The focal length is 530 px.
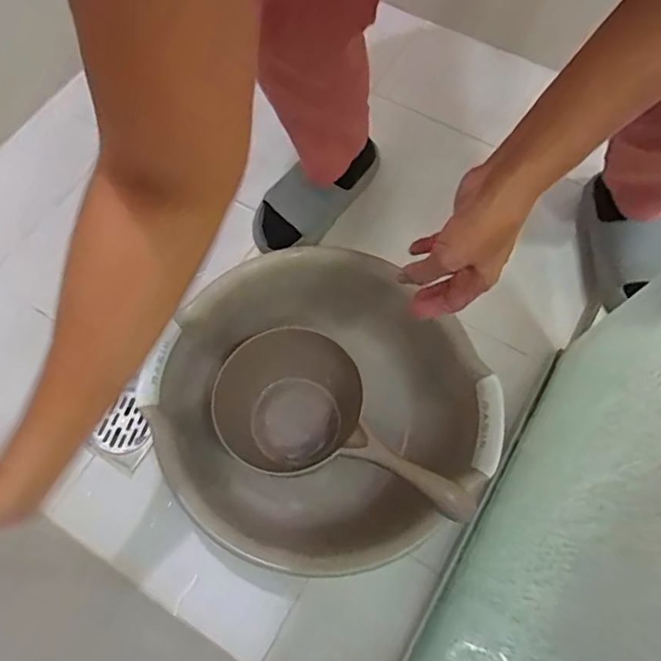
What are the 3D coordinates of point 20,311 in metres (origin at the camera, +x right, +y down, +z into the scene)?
(-0.462, -0.028, 0.763)

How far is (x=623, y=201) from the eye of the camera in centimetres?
63.2

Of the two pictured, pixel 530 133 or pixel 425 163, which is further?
pixel 425 163

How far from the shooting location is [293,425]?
679mm

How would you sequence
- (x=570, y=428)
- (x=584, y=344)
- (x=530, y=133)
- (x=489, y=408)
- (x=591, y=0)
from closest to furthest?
(x=530, y=133) < (x=570, y=428) < (x=489, y=408) < (x=584, y=344) < (x=591, y=0)

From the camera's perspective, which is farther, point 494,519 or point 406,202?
point 406,202

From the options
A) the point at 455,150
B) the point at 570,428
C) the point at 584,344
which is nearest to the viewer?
the point at 570,428

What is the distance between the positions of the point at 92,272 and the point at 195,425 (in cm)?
37.8

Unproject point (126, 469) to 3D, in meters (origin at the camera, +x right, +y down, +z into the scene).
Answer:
(-0.256, 0.173, 0.656)

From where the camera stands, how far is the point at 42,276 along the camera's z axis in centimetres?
78.0

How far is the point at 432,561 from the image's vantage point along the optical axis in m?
0.637

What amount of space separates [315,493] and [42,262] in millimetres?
530

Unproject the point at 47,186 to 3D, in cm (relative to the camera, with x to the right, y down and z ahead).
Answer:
(-44.6, -22.6, 80.5)

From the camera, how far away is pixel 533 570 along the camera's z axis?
43.2cm

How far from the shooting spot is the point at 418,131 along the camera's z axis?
96.1 centimetres

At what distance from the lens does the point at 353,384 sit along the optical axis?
25.95 inches

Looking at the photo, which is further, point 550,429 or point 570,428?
point 550,429

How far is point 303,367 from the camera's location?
0.680 metres

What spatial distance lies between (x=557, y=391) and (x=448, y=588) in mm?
251

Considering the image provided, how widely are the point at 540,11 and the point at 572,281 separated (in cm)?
39.9

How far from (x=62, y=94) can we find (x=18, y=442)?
75.3cm

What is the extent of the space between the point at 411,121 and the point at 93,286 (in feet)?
2.637

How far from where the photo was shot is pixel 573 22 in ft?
2.598
